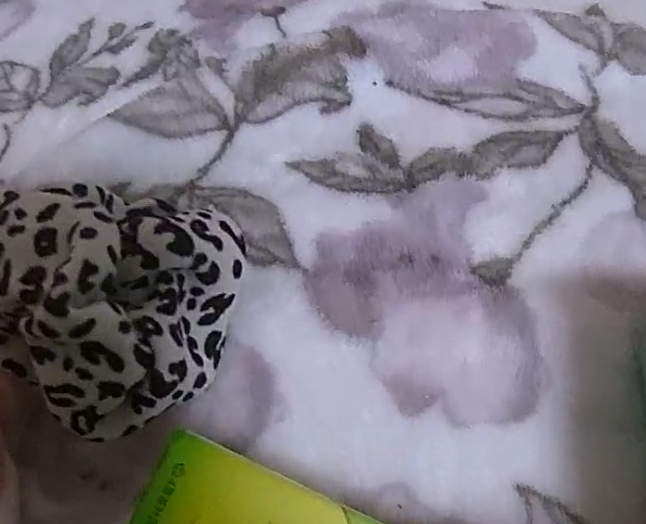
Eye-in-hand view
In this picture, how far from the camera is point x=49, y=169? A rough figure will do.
6 inches.

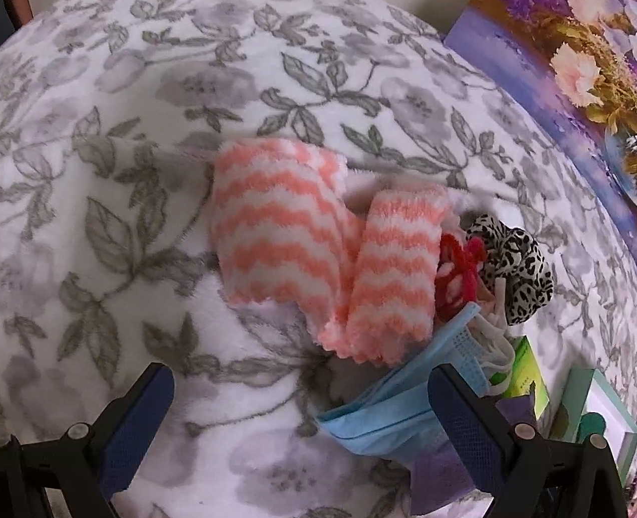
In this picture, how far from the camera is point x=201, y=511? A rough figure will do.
5 inches.

